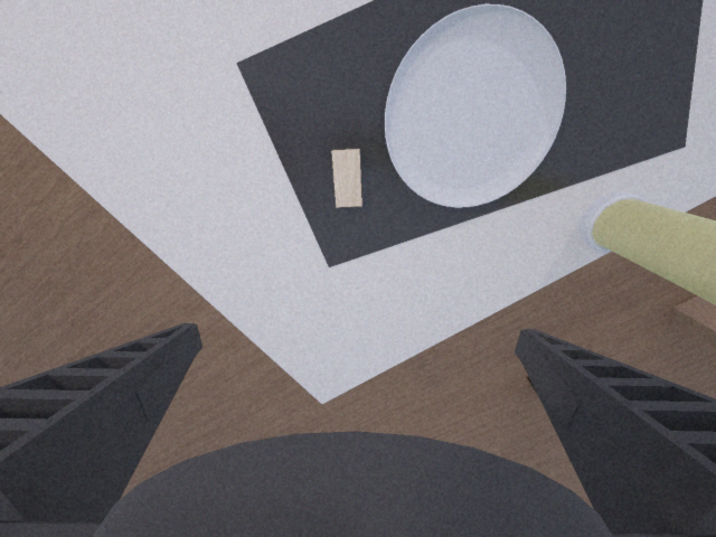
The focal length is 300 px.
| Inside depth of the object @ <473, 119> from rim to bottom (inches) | 0.6 |
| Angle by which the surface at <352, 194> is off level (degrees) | 0 |
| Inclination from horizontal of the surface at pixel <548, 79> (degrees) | 25 |
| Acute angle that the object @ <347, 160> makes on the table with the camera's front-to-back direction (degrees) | 0 |
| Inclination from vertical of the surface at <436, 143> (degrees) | 90 |
